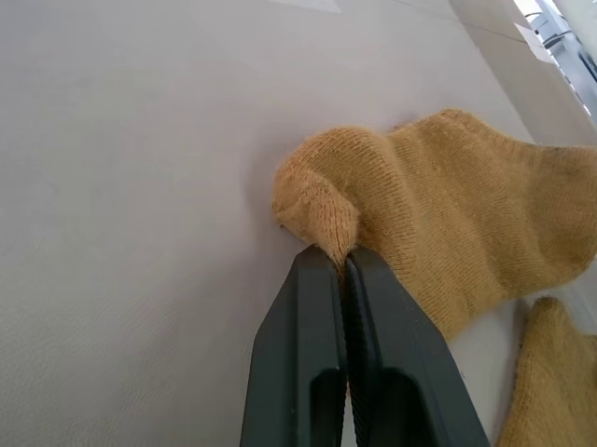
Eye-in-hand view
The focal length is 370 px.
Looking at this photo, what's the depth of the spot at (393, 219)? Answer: about 10.8 cm
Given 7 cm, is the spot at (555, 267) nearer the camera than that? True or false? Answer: false
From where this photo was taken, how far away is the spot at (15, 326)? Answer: about 6.7 cm
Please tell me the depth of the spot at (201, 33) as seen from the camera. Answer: about 12.7 cm
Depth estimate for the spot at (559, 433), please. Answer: about 13.3 cm
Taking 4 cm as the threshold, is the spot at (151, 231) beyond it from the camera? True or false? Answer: true
